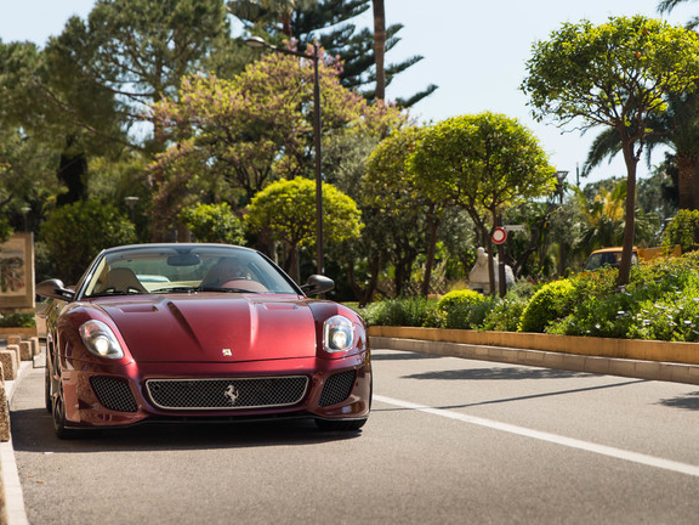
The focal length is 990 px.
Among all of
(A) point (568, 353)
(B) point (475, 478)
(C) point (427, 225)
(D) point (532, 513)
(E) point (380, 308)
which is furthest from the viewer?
(C) point (427, 225)

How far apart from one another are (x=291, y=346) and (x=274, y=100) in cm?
3135

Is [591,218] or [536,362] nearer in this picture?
[536,362]

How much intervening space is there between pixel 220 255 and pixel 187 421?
2.05 metres

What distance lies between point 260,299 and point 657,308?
7.13m

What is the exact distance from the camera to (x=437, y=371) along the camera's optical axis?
1360 centimetres

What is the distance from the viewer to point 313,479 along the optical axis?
5245 mm

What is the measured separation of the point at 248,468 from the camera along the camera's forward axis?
220 inches

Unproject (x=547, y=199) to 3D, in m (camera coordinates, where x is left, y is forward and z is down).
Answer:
(-9.78, 48.87, -3.08)

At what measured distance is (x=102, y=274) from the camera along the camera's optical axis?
7.68 m

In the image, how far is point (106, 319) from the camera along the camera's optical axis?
6.42m

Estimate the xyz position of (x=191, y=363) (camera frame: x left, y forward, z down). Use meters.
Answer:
(0.97, 6.08, 0.62)

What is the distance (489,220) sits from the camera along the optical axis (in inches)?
1610

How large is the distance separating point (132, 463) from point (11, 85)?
139 feet

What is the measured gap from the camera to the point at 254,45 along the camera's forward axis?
85.7ft

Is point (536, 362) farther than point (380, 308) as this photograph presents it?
No

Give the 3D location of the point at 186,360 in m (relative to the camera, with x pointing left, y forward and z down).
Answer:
(1.01, 6.10, 0.60)

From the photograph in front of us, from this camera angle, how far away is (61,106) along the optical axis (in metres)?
44.5

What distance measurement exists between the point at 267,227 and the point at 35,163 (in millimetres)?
25291

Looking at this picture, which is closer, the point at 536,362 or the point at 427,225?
the point at 536,362

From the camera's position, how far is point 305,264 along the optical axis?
52.7m

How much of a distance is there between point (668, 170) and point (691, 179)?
12.8m

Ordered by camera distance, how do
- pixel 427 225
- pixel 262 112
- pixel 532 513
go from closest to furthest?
pixel 532 513, pixel 427 225, pixel 262 112
